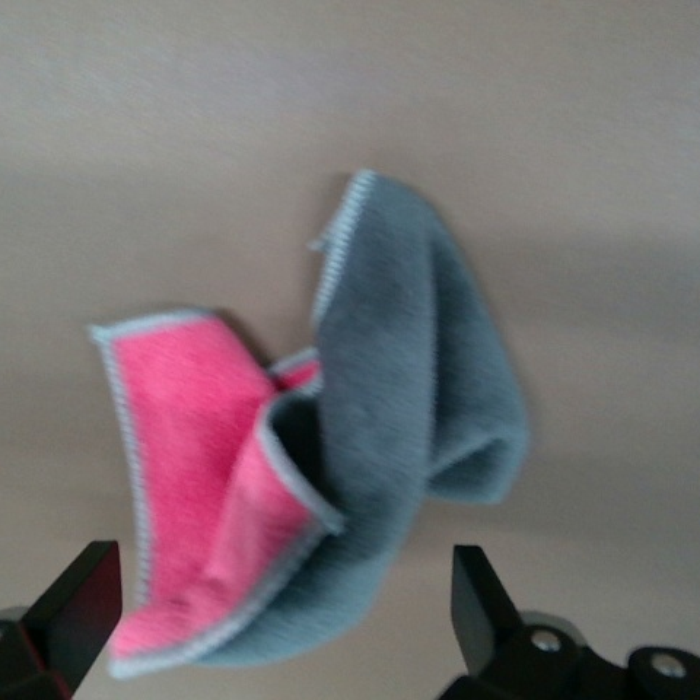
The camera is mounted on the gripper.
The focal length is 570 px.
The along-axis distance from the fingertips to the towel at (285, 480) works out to eleven millimetres.
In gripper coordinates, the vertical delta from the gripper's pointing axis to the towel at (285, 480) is twenty millimetres up.
